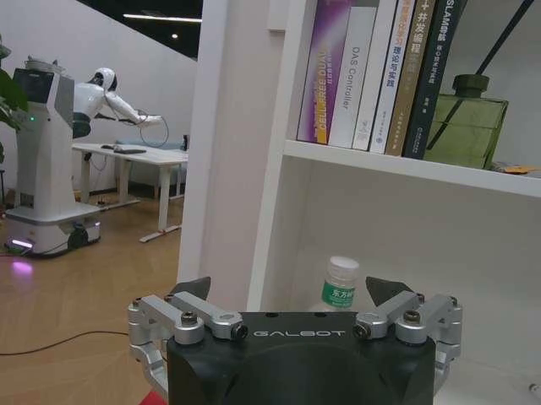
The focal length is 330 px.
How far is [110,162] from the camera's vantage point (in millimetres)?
4151

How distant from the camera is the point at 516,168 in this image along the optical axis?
0.368 meters

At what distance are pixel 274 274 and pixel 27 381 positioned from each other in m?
1.452

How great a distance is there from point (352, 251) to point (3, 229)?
10.215 ft

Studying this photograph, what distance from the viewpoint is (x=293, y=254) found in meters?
0.624

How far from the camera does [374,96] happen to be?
0.409 m

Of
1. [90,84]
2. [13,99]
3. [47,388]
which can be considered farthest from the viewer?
[90,84]

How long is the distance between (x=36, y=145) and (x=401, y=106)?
252.4cm

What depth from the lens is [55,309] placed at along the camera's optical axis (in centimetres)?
181.8

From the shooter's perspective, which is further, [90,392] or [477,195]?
[90,392]

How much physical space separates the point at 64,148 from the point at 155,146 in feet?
5.479

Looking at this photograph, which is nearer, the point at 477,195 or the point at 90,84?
the point at 477,195

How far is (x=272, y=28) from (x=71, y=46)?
3.878 m

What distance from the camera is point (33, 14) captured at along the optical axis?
3.150 meters

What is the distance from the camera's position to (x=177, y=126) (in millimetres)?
5336

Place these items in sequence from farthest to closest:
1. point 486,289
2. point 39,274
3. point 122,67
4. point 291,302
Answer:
point 122,67, point 39,274, point 291,302, point 486,289

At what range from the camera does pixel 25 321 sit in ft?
5.528

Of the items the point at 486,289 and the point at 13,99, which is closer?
the point at 486,289

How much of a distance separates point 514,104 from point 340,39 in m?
0.326

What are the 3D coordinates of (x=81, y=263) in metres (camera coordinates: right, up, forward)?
(-1.366, -0.419, 2.368)

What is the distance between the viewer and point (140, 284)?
2.211 m

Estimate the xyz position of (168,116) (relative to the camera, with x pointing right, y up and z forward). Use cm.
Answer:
(-158.0, 136.1, 507.4)

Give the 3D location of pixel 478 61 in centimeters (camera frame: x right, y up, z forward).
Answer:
(33.2, 23.3, 53.0)
